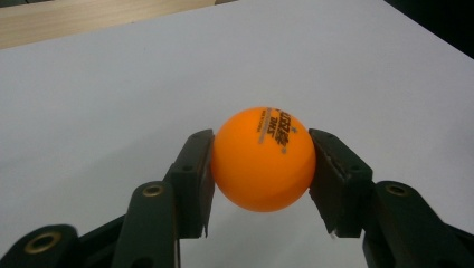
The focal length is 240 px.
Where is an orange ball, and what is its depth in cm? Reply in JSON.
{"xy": [264, 153], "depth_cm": 7.0}
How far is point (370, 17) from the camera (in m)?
0.372
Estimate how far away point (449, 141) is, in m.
0.254
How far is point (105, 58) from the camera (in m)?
0.231
